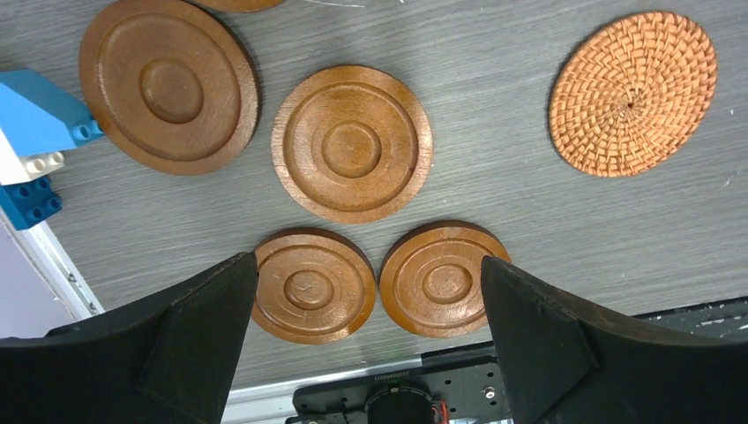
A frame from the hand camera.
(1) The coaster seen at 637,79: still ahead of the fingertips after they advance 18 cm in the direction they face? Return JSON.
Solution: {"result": false}
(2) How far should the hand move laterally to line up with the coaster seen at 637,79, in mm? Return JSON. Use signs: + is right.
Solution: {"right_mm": 175}
